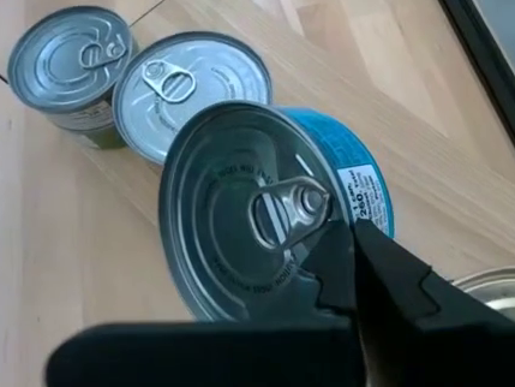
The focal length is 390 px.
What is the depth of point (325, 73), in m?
0.328
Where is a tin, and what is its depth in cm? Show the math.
Pixel: (198, 69)
Opposite edges: (118, 126), (251, 49)
Size in the image = sqrt((251 - 118)^2 + (126 - 49)^2) = 154 px
True size ≈ 8.5 cm
Depth = focal length * true size / size in the image = 390 * 8.5 / 154 = 21.5 cm
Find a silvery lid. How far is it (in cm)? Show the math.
Pixel: (71, 54)
Opposite edges: (26, 104), (116, 14)
Size in the image = sqrt((116 - 26)^2 + (104 - 14)^2) = 127 px
True size ≈ 8.7 cm
Depth = focal length * true size / size in the image = 390 * 8.7 / 127 = 26.7 cm
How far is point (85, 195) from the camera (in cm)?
34.1
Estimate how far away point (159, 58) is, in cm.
22.6
